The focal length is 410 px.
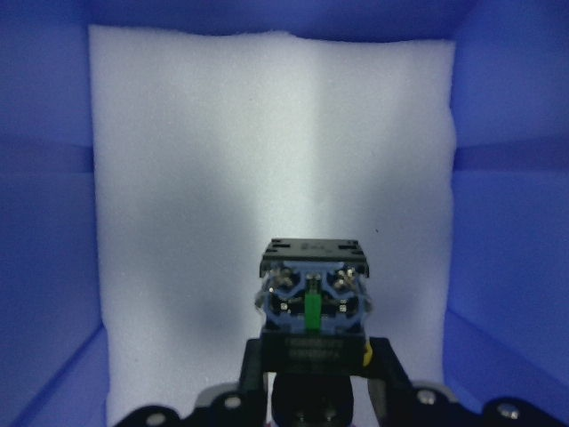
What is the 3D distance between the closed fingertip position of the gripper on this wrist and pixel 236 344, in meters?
0.058

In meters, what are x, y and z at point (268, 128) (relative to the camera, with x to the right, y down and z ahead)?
(-0.009, -0.040, 0.195)

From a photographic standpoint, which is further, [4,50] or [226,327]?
[226,327]

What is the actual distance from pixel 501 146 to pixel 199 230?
13.8 cm

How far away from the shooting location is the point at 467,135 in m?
0.195

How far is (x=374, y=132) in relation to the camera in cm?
20.1

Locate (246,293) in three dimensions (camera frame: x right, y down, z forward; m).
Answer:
(-0.019, 0.039, 0.202)

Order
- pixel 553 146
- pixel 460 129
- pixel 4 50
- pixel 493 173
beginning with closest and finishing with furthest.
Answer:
pixel 4 50 < pixel 553 146 < pixel 493 173 < pixel 460 129

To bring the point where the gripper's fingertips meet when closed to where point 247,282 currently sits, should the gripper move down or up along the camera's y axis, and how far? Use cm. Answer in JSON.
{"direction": "up", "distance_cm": 2.4}

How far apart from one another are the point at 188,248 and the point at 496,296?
13.9 centimetres

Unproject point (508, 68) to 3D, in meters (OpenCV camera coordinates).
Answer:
(0.090, -0.059, 0.167)

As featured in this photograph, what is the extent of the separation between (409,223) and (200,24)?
13.6 centimetres

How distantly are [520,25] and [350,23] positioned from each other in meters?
0.070

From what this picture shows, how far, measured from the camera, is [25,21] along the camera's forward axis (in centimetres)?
13.0

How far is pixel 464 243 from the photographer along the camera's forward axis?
0.653ft

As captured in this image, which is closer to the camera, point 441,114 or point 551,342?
point 551,342

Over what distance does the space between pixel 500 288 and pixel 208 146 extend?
143 mm

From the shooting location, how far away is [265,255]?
0.143m

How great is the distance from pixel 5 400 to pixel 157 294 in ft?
0.271

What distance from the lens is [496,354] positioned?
0.177 m

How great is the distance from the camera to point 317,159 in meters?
0.199

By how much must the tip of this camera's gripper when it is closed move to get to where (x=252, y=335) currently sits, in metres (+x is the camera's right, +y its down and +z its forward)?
(-0.029, 0.003, 0.045)

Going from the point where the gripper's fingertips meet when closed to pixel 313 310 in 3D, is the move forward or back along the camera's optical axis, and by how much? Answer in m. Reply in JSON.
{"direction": "back", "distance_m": 0.022}

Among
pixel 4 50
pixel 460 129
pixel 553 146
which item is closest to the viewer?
pixel 4 50

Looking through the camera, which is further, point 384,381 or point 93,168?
point 93,168

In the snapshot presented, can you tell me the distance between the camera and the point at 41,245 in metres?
0.141

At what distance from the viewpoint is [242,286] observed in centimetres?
20.2
